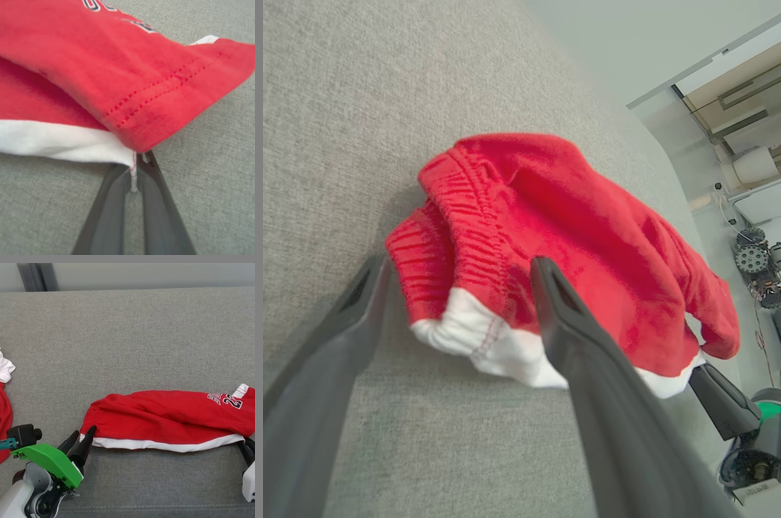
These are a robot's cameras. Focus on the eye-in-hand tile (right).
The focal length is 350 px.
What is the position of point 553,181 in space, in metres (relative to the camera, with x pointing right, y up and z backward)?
(0.011, 0.028, -0.132)

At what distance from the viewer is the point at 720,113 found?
3903 mm

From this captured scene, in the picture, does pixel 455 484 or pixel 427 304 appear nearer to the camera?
pixel 427 304

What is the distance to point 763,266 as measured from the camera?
2.86 m

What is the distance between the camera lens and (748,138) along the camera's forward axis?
412.4cm

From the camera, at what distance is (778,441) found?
0.851 ft

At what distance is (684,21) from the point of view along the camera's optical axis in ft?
2.41

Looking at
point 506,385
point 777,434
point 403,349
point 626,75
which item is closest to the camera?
point 403,349

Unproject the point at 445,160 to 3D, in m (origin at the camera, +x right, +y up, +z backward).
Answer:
(-0.026, 0.035, -0.120)

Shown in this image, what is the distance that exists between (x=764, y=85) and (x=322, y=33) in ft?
14.68

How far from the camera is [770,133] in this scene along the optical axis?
4.06 metres

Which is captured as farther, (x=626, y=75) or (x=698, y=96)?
(x=698, y=96)

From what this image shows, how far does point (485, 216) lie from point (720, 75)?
4246 mm

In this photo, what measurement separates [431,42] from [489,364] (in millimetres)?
166

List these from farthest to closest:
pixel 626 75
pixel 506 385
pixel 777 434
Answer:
pixel 626 75 → pixel 777 434 → pixel 506 385

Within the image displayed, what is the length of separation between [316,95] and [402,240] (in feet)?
0.22

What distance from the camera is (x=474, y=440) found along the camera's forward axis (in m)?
0.16

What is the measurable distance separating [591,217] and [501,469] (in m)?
0.12

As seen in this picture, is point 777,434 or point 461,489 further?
point 777,434

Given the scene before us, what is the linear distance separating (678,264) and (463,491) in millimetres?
149

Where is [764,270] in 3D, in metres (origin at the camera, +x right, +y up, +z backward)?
(1.726, -0.082, -2.888)

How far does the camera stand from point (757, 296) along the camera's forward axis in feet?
9.71

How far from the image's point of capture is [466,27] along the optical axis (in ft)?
0.69
